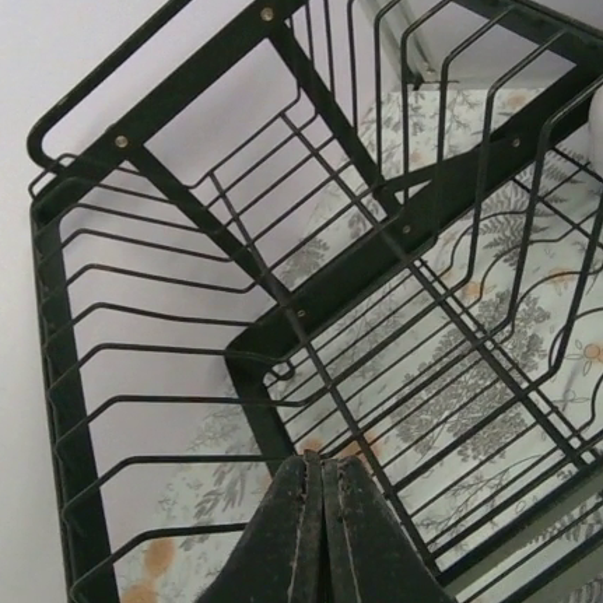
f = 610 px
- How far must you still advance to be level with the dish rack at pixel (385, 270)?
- 33.4 cm
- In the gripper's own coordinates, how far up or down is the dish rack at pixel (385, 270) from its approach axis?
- 11.8 cm down
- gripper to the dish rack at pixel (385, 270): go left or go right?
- Right
